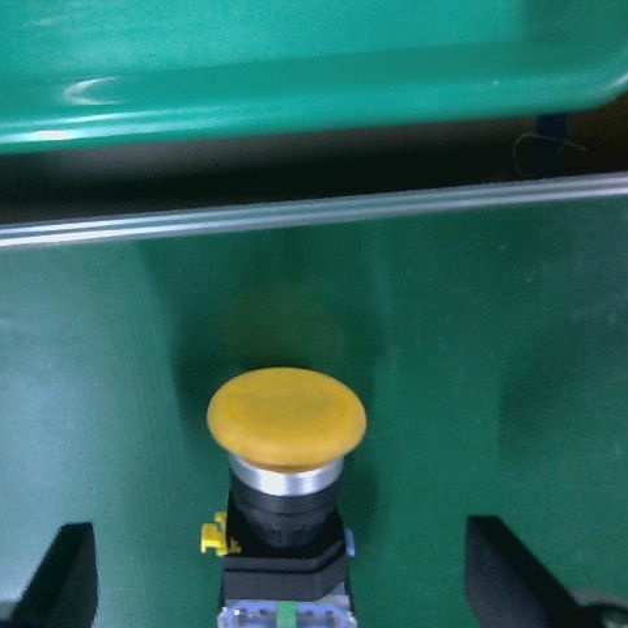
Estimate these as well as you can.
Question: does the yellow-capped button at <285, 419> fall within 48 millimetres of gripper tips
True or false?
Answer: True.

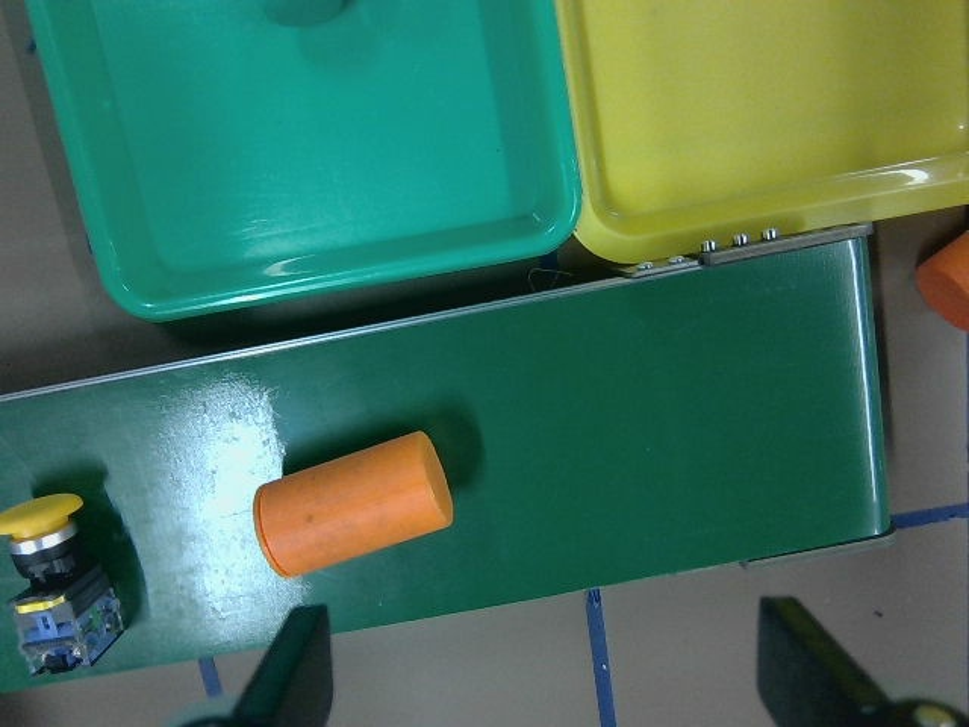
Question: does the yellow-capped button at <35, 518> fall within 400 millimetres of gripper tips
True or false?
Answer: True.

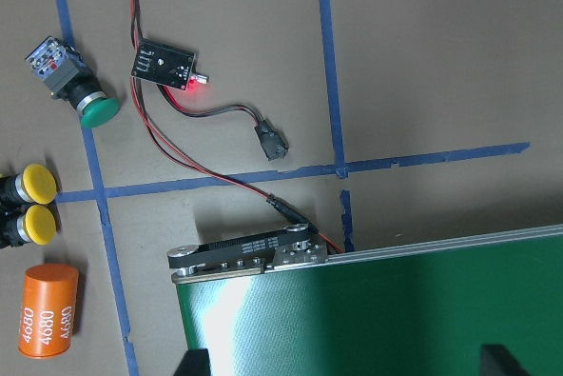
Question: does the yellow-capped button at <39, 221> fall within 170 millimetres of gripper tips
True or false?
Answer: False.

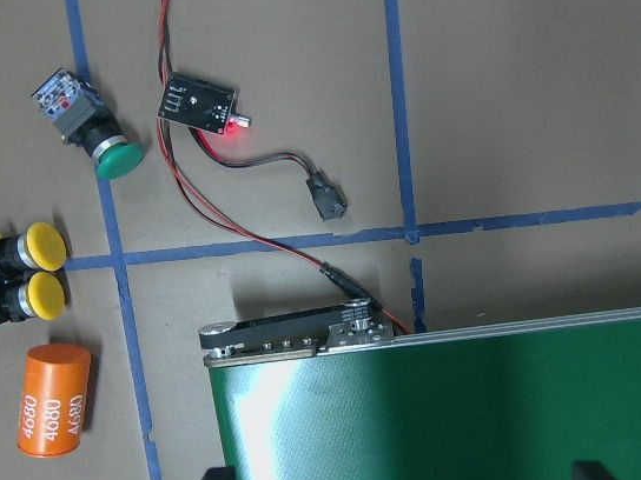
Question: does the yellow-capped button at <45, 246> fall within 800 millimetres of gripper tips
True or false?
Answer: True.

